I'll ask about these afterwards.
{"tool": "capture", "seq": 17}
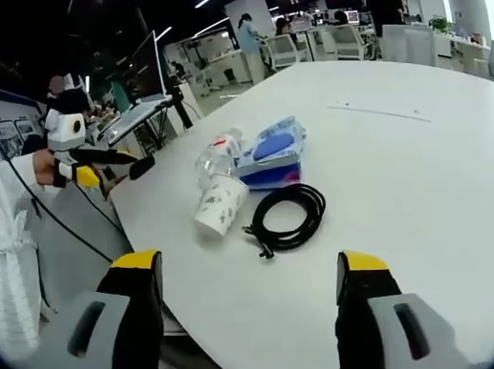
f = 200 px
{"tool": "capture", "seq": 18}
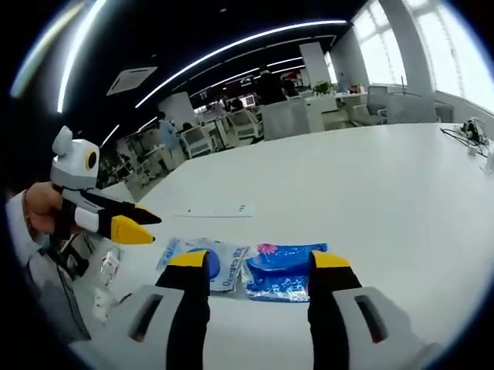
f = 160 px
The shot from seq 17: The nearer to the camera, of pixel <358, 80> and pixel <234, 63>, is pixel <358, 80>.
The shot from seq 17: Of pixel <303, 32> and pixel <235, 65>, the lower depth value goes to pixel <303, 32>.
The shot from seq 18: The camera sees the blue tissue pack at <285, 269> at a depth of twenty-two centimetres.
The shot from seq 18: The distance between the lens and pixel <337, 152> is fifty-five centimetres.
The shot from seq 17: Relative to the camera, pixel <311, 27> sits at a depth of two hundred fifty-one centimetres.
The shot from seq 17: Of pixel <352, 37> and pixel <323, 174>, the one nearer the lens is pixel <323, 174>.
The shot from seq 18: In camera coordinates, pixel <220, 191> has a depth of fifty-six centimetres.
